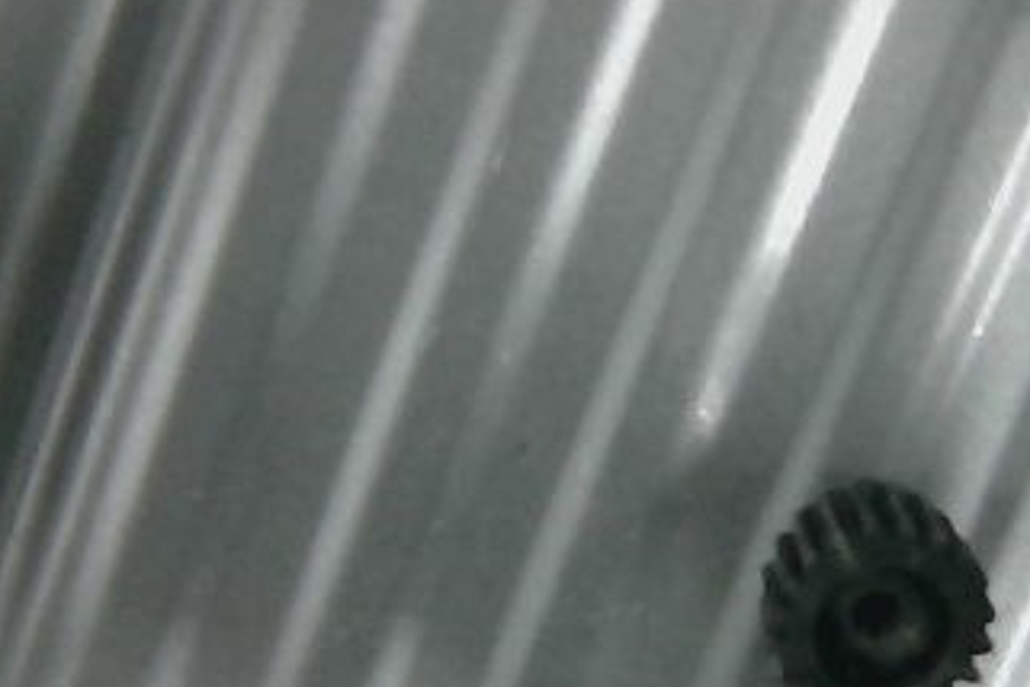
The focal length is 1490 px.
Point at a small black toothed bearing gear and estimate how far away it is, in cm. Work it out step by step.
Location: (877, 611)
Edge pixels: (765, 603), (989, 603)
Span in pixels = 989 − 765 = 224 px
Real span ≈ 2.2 cm
Depth = focal length × real span / span in pixels = 1490 × 2.2 / 224 = 14.6 cm
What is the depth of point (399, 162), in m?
0.14
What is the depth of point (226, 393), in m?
0.14
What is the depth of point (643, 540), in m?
0.15
